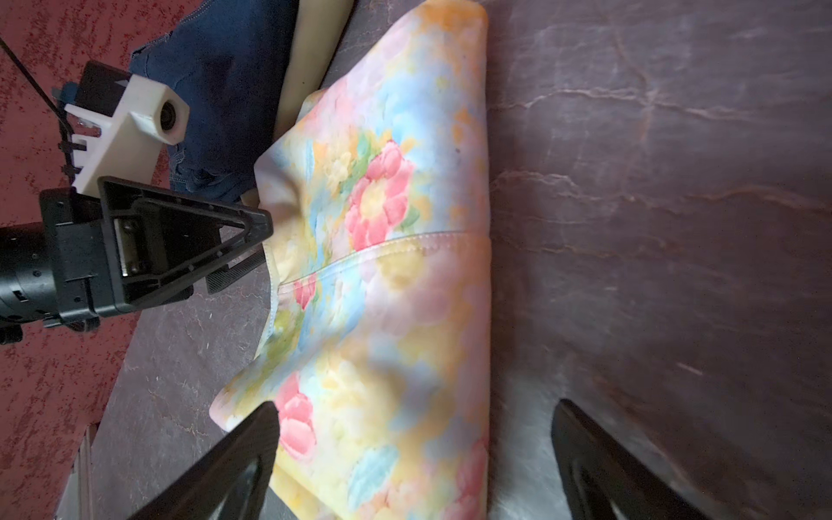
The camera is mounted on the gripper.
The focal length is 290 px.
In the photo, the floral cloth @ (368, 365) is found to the left of the gripper.
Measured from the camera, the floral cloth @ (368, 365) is 11.5 centimeters away.
